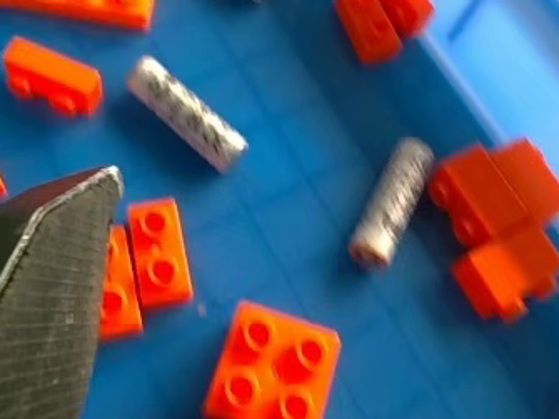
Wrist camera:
Q1. I want to know how far the spot at (508, 222) is from the camera. Answer in cm. Format: JSON
A1. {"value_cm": 20.8}

Q2. Range to the spot at (523, 131) (cm)? Format: JSON
A2. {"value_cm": 22.7}

Q3. Let me know the depth of the spot at (501, 67). Answer in cm. Format: JSON
A3. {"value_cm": 22.4}

